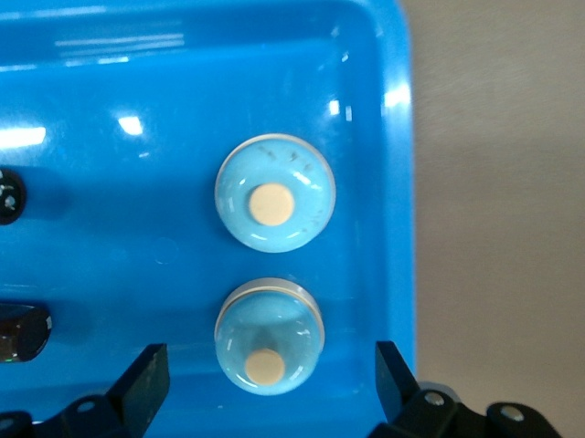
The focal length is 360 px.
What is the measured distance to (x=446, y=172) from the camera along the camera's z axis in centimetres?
20.4

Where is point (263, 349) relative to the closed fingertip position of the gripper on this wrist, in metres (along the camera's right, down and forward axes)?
(-0.005, 0.006, 0.017)

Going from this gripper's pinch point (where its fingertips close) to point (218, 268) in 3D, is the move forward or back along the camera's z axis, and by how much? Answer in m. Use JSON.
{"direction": "forward", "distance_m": 0.047}

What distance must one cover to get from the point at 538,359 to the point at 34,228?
1.059ft

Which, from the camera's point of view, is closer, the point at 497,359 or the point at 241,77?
the point at 241,77

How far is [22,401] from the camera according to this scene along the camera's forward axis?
22.7 cm

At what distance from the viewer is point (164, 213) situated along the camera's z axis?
20.3cm

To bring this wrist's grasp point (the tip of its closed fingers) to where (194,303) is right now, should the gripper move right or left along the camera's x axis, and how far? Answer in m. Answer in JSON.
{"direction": "left", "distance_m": 0.050}

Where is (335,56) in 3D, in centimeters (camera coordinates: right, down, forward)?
(2.1, -8.6, 18.4)

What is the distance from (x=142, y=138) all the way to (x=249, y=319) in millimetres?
115

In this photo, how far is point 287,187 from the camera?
0.164 meters

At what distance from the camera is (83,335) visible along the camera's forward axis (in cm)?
21.7

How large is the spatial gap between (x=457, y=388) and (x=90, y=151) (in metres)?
0.269

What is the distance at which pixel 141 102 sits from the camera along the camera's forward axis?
0.190 metres

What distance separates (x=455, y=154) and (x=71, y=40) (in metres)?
0.210

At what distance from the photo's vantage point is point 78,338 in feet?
0.713

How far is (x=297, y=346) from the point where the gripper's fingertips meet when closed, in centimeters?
2.2

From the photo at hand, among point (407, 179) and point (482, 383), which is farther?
point (482, 383)

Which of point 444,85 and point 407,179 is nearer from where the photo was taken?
point 407,179

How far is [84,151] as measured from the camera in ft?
0.637

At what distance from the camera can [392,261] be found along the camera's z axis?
179mm

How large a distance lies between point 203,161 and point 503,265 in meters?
0.190

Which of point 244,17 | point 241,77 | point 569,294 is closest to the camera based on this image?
point 244,17

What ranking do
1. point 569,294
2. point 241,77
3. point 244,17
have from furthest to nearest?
point 569,294 → point 241,77 → point 244,17

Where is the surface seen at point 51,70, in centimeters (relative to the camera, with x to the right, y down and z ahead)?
(-12.9, -7.9, 18.5)

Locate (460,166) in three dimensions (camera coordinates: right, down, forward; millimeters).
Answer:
(96, -31, 203)

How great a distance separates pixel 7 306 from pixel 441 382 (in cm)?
27.2
